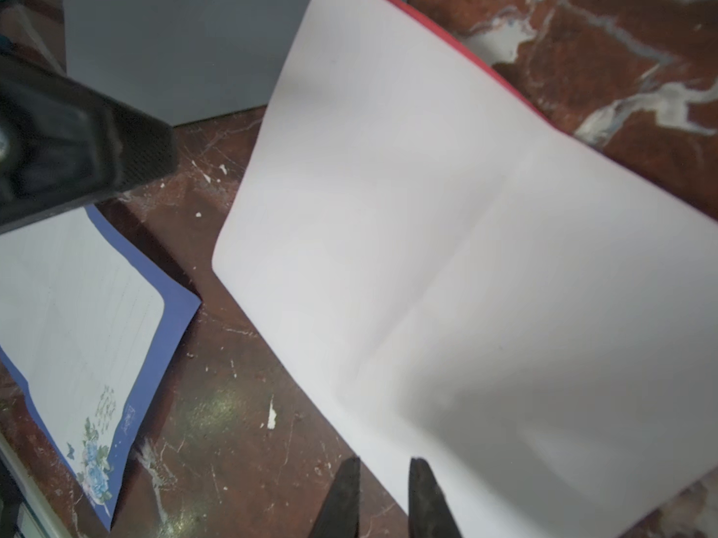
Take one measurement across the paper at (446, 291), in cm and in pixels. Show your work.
Actual size ≈ 18.1 cm
Endpoints: (250, 160), (711, 468)
Size in pixels = √((711 − 250)² + (468 − 160)²) = 554 px
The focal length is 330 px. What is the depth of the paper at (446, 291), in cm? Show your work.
Distance = focal length × actual size / size in pixels = 330 × 18.1 / 554 = 10.8 cm
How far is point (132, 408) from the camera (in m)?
0.18
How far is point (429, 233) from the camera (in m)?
0.11
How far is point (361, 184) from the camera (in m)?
0.12
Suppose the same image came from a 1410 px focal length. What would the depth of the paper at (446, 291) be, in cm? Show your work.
Distance = focal length × actual size / size in pixels = 1410 × 18.1 / 554 = 46.1 cm
